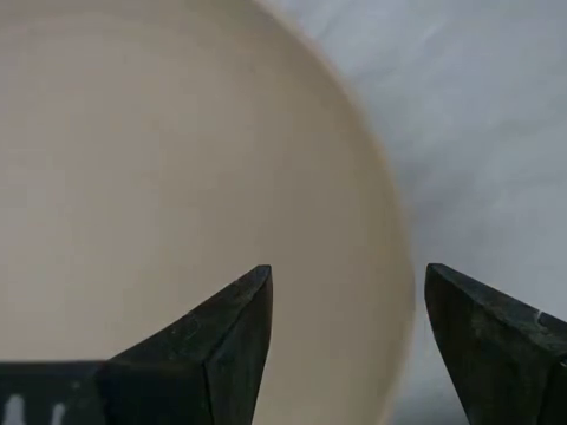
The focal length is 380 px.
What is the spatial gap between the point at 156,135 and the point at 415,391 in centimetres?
13.9

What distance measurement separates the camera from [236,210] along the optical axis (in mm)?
143

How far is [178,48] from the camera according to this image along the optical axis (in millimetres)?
136

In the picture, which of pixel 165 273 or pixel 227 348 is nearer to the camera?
pixel 227 348

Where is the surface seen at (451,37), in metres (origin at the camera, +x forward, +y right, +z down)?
(0.126, 0.057, -0.060)

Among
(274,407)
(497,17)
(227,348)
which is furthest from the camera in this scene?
(274,407)

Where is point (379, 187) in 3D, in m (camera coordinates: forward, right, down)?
(0.136, 0.035, -0.009)

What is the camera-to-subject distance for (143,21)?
13.5 centimetres

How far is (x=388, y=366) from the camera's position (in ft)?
0.474

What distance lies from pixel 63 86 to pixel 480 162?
15.1cm

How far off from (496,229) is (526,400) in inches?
3.47

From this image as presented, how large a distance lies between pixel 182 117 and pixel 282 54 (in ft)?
0.137

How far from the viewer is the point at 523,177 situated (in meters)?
0.131

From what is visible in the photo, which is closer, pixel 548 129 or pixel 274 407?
pixel 548 129

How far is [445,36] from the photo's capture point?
0.126 metres

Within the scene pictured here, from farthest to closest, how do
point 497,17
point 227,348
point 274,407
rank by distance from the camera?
1. point 274,407
2. point 497,17
3. point 227,348

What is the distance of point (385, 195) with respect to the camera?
0.136 m

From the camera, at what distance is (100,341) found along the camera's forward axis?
0.155m

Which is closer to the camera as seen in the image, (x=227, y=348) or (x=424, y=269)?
(x=227, y=348)

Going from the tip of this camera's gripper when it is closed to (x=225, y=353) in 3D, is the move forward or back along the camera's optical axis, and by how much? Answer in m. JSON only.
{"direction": "back", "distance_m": 0.040}

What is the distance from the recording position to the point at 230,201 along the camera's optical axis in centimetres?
14.2

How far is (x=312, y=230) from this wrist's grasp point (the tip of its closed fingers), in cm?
3.6

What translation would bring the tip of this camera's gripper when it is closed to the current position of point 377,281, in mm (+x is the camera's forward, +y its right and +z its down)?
(33, 16, 6)

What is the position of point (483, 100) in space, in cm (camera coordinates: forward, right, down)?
(12.8, 7.0, -3.9)

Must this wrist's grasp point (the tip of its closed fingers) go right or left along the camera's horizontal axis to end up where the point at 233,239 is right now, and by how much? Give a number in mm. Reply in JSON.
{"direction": "left", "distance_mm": 37}

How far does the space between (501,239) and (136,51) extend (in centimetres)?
14.7

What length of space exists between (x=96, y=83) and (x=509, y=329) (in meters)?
0.147
